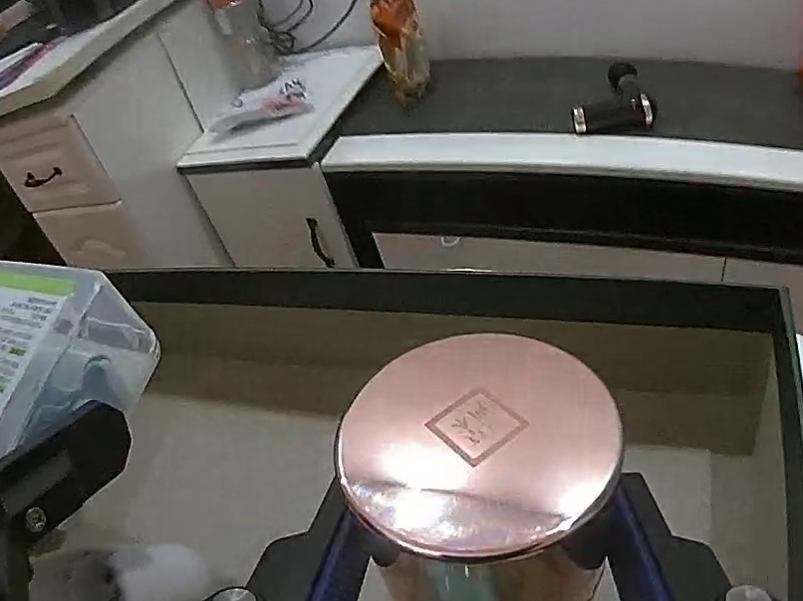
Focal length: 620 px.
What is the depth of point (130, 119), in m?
0.876
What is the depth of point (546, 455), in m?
0.094
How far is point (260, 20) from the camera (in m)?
1.073
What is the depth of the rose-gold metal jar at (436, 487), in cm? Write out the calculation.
Actual span ≈ 4.2 cm
Endpoints: (335, 469), (603, 519)
Span in the image = sqrt((603 - 335)^2 + (519 - 469)^2) = 273 px
Distance from the camera = focal length * actual span / span in the image = 620 * 4.2 / 273 = 9.5 cm
